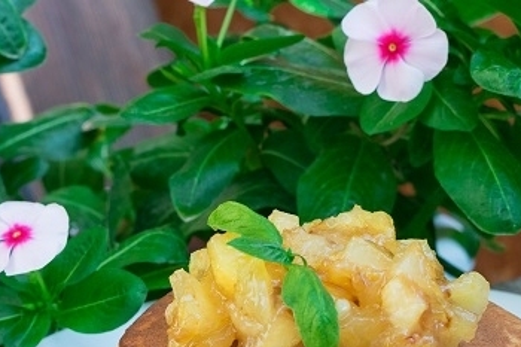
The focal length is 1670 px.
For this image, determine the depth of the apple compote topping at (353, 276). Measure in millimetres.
508 millimeters.

